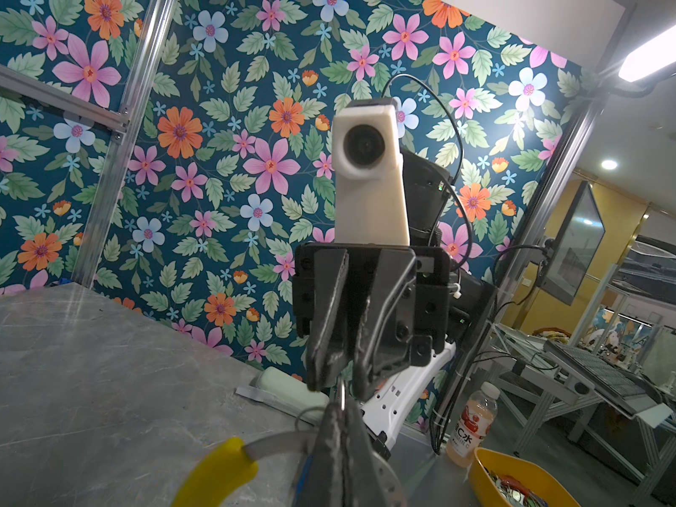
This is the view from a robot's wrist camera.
The side offset from the fingertips to the yellow segment at <218, 469> works out to 0.044 metres to the left.
Viewed through the wrist-mounted camera, the yellow segment at <218, 469> is displaced vertically from the gripper's boresight by 0.021 metres down.
